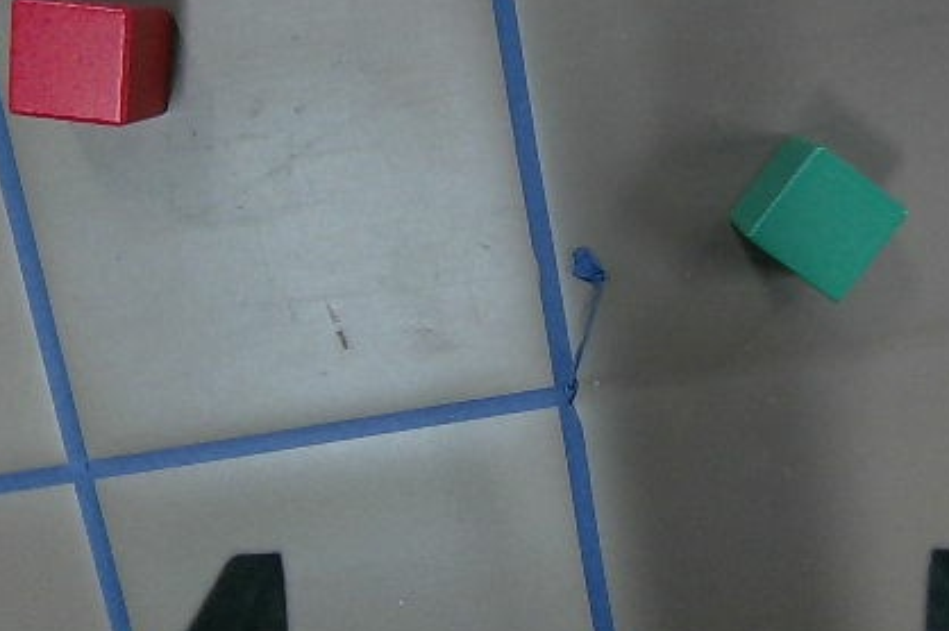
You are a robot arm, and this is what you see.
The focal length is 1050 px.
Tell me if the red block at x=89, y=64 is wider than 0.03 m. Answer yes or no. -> Yes.
